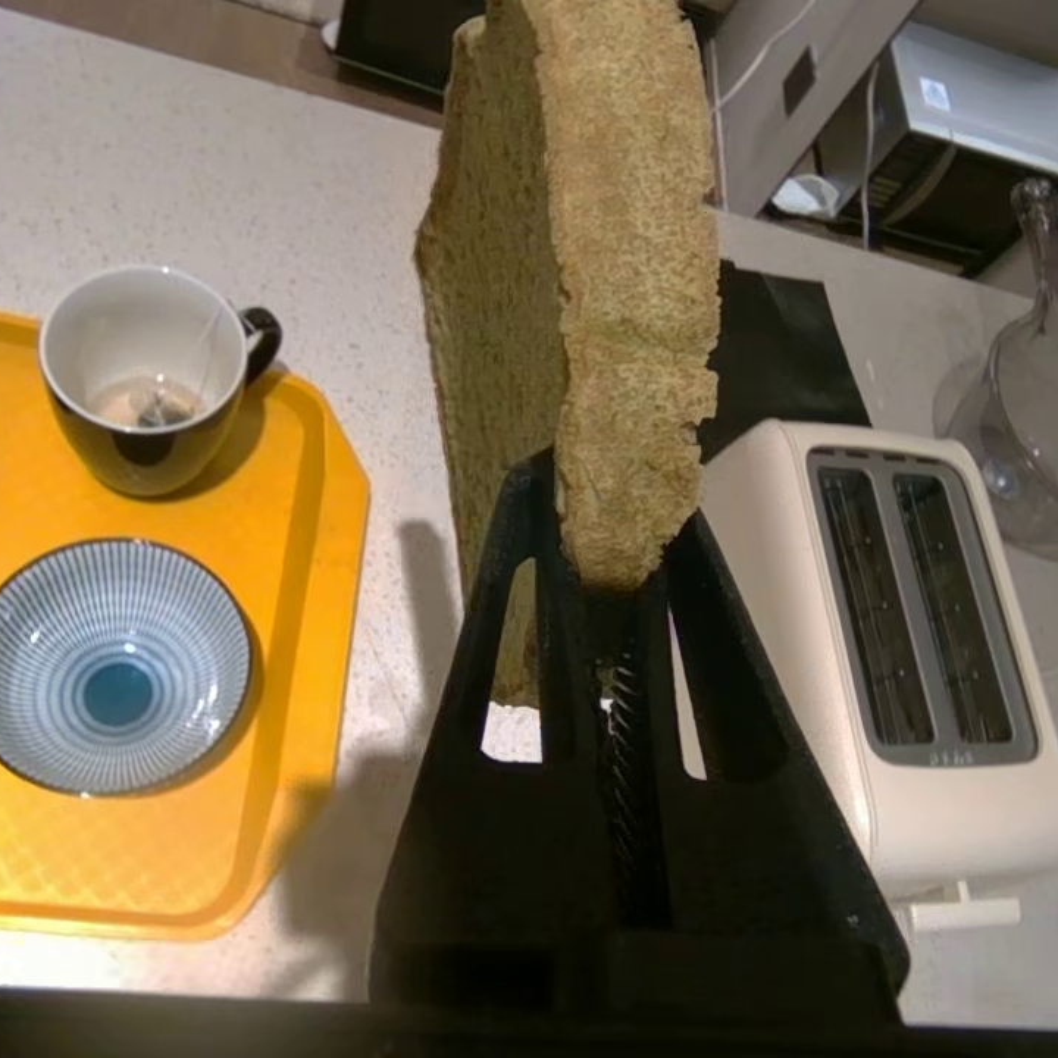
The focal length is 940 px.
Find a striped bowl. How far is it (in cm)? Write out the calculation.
Location: (106, 648)
Endpoints: (108, 540), (108, 794)
Apparent span = 794 - 540 = 254 px
Real span ~ 10.9 cm
Distance from the camera = focal length * real span / apparent span = 940 * 10.9 / 254 = 40.3 cm
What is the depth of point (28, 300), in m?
0.51
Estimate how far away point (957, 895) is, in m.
0.38
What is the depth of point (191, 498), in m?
0.49
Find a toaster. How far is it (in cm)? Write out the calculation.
Location: (844, 504)
Endpoints: (809, 423), (1014, 881)
Apparent span = sqrt((1014 - 809)**2 + (881 - 423)**2) = 502 px
Real span ~ 20.7 cm
Distance from the camera = focal length * real span / apparent span = 940 * 20.7 / 502 = 38.8 cm
